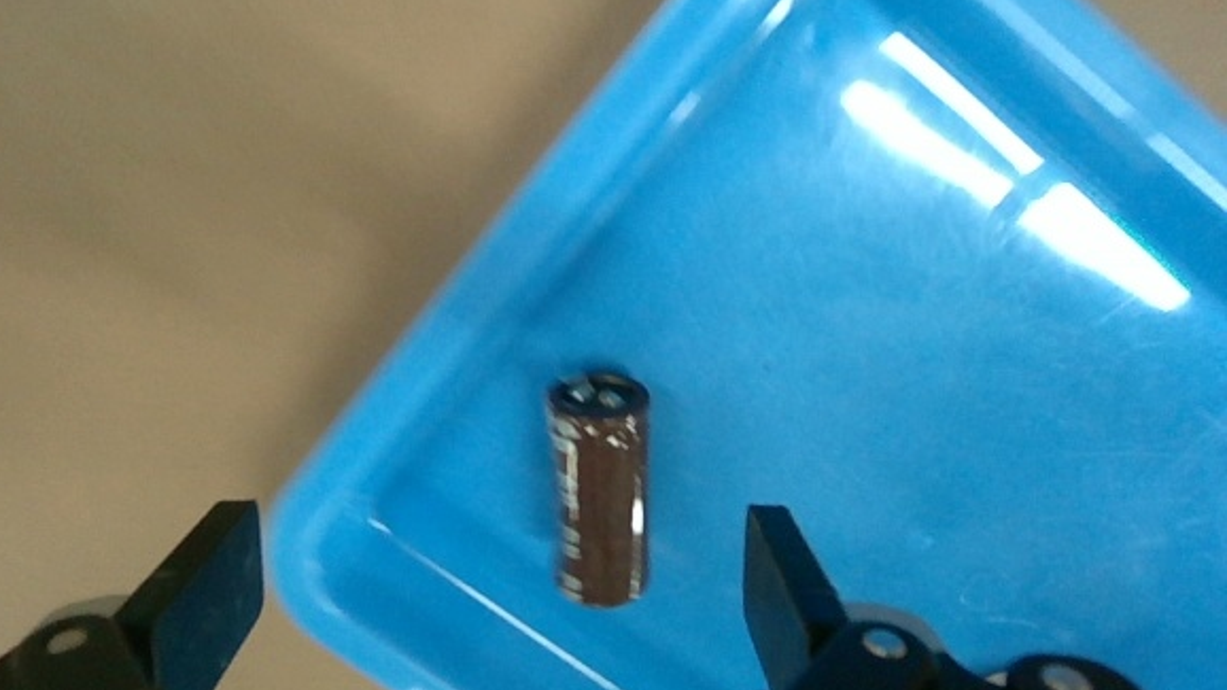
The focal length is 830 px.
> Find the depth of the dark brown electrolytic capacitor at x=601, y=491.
Estimated at 222 mm.
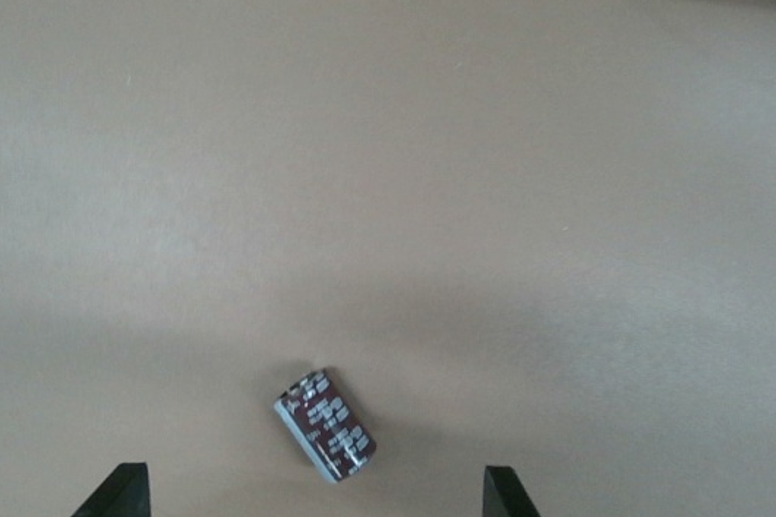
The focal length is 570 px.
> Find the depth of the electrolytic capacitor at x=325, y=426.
Estimated at 258 mm.
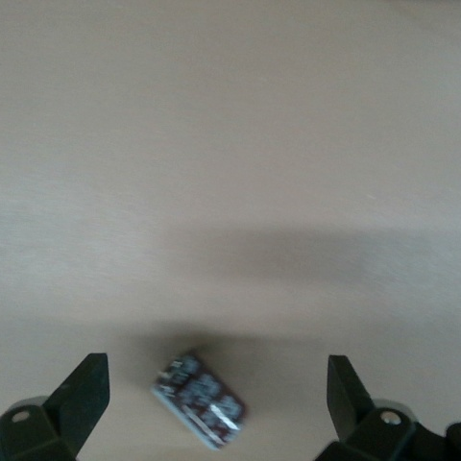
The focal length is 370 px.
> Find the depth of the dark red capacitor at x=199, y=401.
Estimated at 191 mm.
